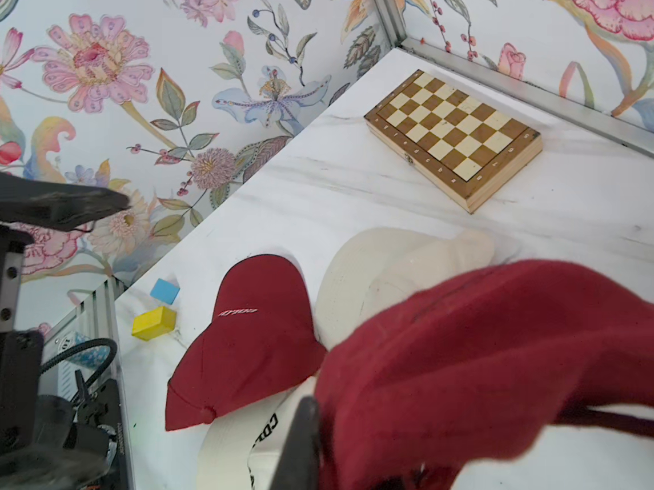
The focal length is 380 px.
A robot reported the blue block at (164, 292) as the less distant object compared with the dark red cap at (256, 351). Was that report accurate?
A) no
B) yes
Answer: A
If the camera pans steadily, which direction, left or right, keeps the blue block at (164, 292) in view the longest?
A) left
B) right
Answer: A
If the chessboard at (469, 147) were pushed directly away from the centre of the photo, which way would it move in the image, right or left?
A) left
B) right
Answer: B
